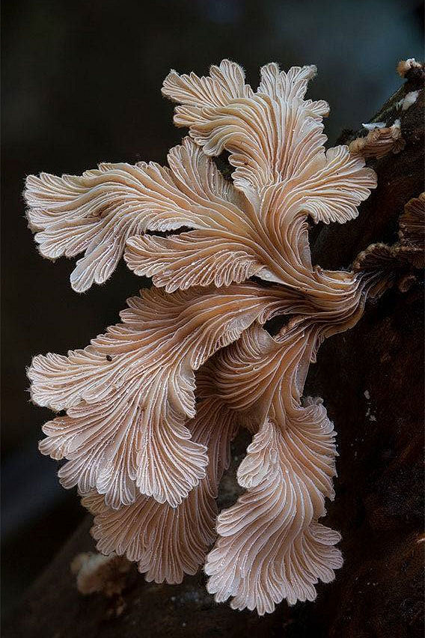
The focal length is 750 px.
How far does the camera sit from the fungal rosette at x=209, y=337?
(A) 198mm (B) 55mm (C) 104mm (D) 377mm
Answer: (B) 55mm
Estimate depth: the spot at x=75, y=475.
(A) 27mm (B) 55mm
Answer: (B) 55mm
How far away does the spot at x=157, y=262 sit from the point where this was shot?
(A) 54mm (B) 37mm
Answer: (A) 54mm
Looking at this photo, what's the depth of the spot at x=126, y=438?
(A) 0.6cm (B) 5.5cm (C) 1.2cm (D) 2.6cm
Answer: (B) 5.5cm
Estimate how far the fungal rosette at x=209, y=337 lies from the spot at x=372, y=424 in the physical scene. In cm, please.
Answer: 1.8cm.
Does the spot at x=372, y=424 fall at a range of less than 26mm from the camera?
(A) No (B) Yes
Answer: (A) No
